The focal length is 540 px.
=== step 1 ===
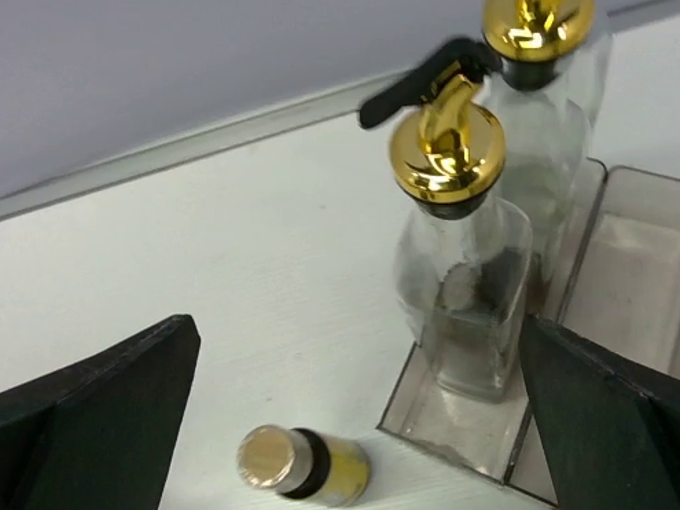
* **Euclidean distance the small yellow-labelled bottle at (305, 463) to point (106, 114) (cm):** 39
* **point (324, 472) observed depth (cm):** 28
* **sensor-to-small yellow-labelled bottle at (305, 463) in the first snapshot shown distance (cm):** 26
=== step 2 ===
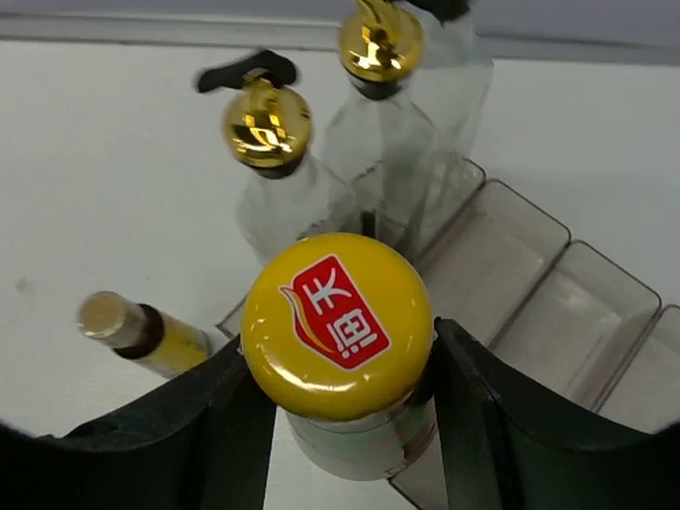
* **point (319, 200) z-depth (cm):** 26
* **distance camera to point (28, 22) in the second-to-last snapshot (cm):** 41
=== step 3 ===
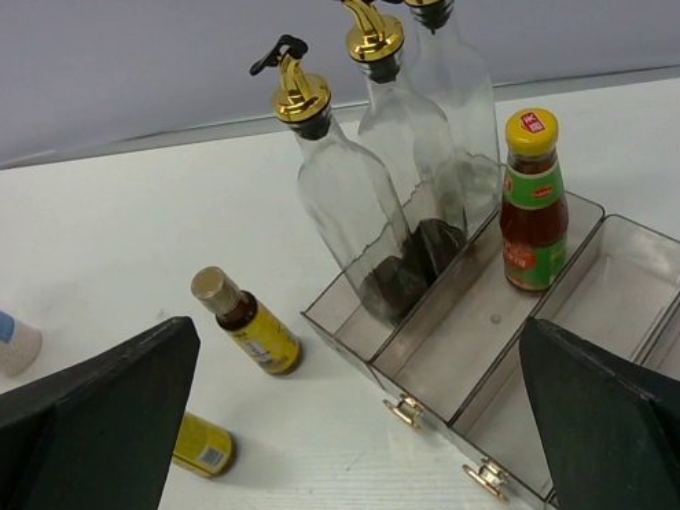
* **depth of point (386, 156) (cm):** 38
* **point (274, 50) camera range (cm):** 29
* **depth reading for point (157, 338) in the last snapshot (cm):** 13
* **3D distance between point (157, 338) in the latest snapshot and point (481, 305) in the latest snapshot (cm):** 40
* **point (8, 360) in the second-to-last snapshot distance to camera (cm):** 45
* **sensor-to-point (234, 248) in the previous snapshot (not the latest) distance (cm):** 47
